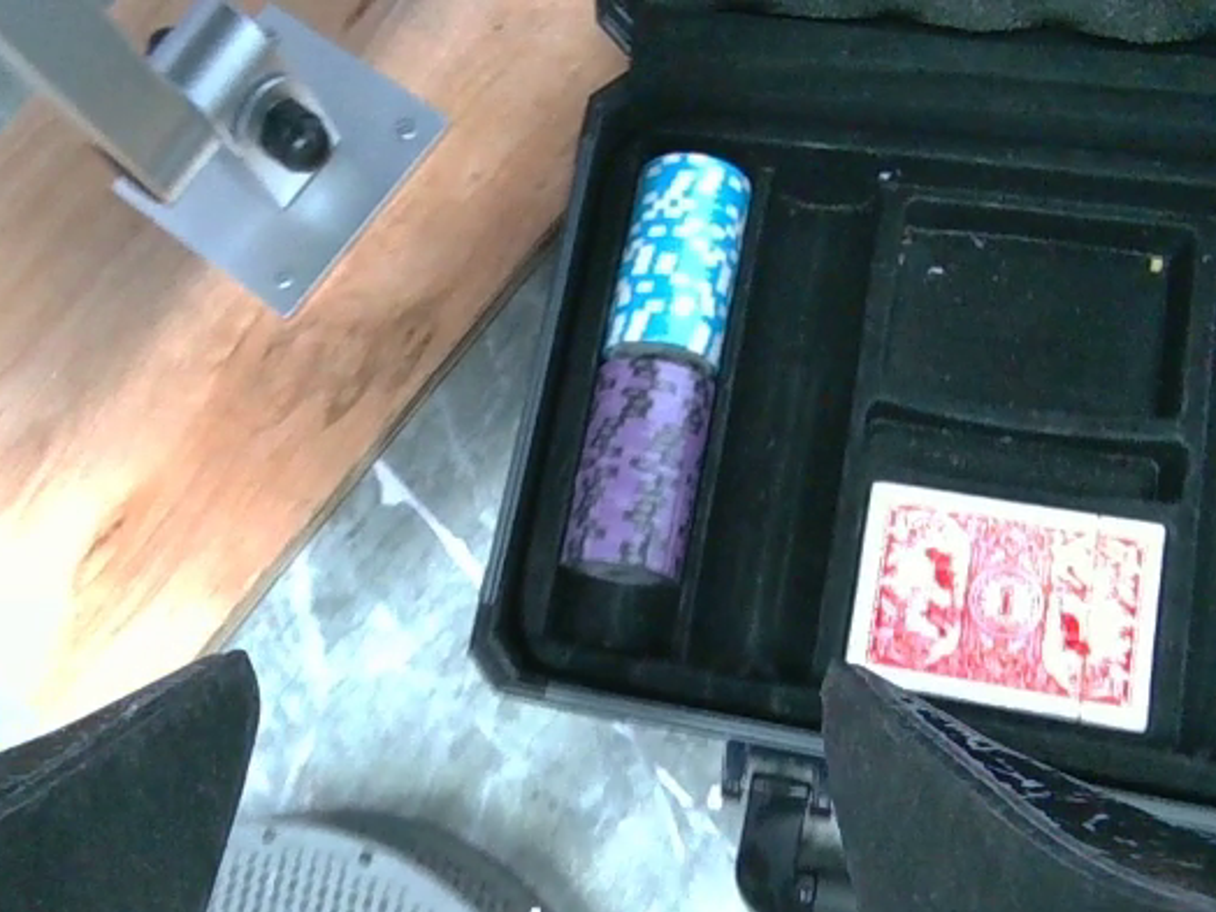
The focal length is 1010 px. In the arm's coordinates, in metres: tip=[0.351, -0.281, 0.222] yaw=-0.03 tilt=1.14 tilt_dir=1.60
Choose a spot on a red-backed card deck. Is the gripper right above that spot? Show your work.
Red-backed card deck: pixel (1005, 606)
Where the gripper would land: (634, 758)
Error right in the picture ≈ 0.119 m
Error up in the picture ≈ 0.045 m
Picture right, in the arm's axes = (cos(yaw), sin(yaw)) = (cos(-0.03), sin(-0.03)) = (1.000, -0.030)
Picture up, in the arm's axes = (-sin(yaw), cos(yaw)) = (0.030, 1.000)
Move = error right * picture right + error up * picture up = 0.119 * (1.000, -0.030) + 0.045 * (0.030, 1.000) = (0.120, 0.041) m
New position = tip + move = (0.351, -0.281) + (0.120, 0.041) = (0.471, -0.240) m
Distance to move = sqrt(0.120^2 + 0.041^2) = 0.127 m
Lined up (within 0.02 m)? 0.127 >= 0.02, so no
